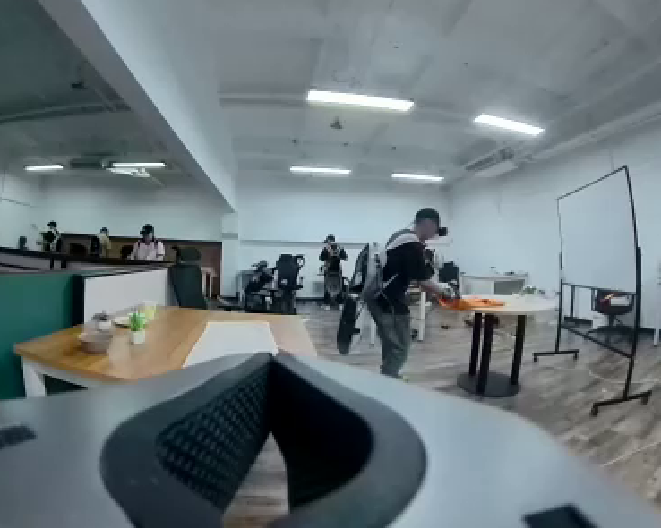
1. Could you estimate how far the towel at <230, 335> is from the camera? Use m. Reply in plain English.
The distance between the lens and the towel at <230, 335> is 1.12m.
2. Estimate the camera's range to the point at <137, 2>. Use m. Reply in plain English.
The point at <137, 2> lies at roughly 0.86m from the camera.
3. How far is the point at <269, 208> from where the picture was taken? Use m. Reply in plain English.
In camera coordinates, the point at <269, 208> has a depth of 5.52m.
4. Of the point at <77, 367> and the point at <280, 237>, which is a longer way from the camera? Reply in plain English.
Out of the point at <77, 367> and the point at <280, 237>, the one further from the camera is the point at <280, 237>.
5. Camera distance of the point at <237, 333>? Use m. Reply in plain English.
Along the camera's viewing axis, the point at <237, 333> is 1.16m out.
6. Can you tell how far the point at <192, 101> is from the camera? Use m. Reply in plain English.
Along the camera's viewing axis, the point at <192, 101> is 2.19m out.
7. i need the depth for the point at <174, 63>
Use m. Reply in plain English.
The estimated depth of the point at <174, 63> from the camera is 1.59m.
